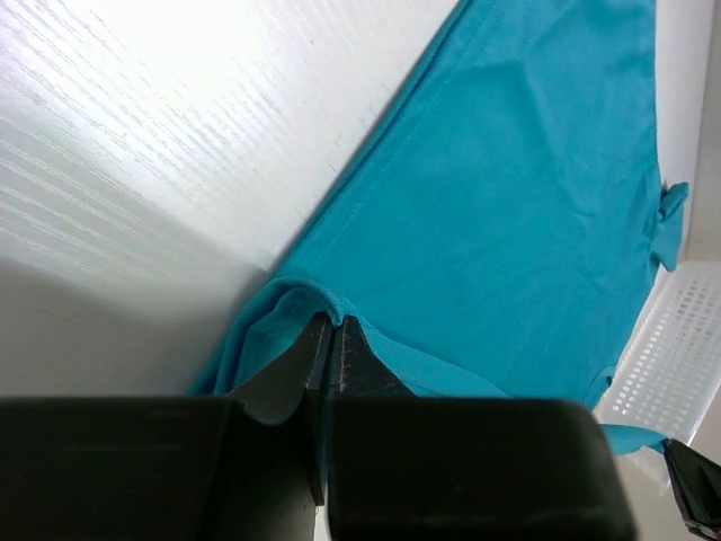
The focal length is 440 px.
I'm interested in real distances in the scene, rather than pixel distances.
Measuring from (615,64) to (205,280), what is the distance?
11.16 inches

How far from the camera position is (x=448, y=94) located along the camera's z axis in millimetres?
181

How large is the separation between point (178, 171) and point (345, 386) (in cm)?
7.6

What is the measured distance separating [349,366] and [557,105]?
0.22 metres

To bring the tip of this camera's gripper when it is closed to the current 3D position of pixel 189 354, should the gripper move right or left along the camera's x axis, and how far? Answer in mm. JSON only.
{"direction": "left", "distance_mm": 47}

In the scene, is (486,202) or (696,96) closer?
(486,202)

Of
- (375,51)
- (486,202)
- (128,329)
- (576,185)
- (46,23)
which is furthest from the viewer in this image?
(576,185)

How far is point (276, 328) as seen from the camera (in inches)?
6.17

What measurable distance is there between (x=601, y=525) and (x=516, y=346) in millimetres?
323

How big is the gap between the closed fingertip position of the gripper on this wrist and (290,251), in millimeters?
30

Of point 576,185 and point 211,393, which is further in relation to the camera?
point 576,185

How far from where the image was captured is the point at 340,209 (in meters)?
0.16

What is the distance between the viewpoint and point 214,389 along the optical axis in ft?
0.49

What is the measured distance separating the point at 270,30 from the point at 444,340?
185mm

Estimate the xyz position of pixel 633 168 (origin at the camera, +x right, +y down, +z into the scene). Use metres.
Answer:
(0.229, -0.086, 0.356)

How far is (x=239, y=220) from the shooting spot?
0.14 metres

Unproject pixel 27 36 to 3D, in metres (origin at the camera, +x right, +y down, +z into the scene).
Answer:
(-0.066, -0.048, 0.089)

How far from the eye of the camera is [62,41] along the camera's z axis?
9.3 cm

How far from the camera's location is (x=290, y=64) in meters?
0.13

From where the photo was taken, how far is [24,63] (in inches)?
3.55

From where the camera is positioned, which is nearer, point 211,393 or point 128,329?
point 128,329

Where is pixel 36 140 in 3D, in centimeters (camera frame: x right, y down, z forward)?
(-6.9, -3.0, 9.6)

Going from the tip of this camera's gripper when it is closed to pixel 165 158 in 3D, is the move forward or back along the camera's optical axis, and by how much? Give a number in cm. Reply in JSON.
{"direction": "back", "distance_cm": 3.4}

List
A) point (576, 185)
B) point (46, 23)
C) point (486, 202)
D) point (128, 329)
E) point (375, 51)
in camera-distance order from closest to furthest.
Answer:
point (46, 23), point (128, 329), point (375, 51), point (486, 202), point (576, 185)

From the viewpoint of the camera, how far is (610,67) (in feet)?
0.89

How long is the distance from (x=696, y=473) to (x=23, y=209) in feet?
2.09

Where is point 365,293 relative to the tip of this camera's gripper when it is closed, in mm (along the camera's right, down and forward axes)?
(11, -9, 43)
